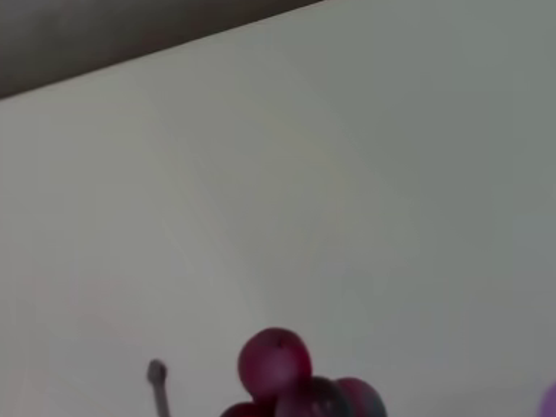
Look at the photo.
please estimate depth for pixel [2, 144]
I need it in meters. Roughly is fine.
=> 0.49 m
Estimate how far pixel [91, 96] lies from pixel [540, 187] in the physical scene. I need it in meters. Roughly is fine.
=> 0.27 m
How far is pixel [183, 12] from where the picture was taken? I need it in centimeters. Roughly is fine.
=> 56 cm
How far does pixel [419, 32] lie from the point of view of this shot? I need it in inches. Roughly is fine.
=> 23 in
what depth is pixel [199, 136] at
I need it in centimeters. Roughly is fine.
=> 51 cm
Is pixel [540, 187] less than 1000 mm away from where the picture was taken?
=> Yes
